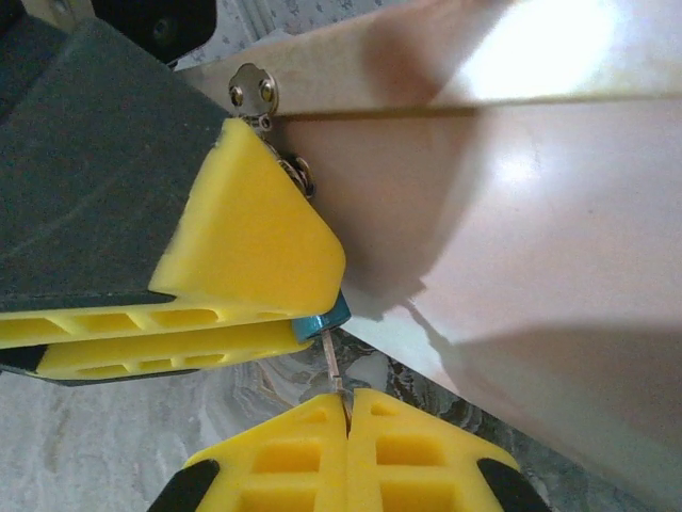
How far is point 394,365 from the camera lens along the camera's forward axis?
0.601ft

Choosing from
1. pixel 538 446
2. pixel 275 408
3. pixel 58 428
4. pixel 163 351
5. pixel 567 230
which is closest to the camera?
pixel 567 230

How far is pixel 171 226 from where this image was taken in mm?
61

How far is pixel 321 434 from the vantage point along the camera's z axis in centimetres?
7.2

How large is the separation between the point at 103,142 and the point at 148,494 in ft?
0.56

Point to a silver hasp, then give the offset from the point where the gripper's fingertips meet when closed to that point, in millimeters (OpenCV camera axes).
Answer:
(253, 89), offset (-22, -75, 4)

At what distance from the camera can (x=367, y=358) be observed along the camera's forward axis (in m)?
0.19

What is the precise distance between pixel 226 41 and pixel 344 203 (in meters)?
0.72

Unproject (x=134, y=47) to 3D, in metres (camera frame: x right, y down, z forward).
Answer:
(-0.036, -0.037, 0.072)

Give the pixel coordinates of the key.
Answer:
(333, 363)

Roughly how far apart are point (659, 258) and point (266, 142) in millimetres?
87

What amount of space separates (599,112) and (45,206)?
0.07 metres

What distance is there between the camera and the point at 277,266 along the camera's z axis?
0.07 m

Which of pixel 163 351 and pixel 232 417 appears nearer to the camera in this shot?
pixel 163 351

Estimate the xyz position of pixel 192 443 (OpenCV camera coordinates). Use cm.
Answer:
(-6.8, 8.5, 18.8)

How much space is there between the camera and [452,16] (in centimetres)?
5.4

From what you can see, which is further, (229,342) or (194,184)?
(229,342)

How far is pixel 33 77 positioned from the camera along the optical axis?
64 mm

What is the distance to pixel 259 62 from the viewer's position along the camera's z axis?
0.301 ft
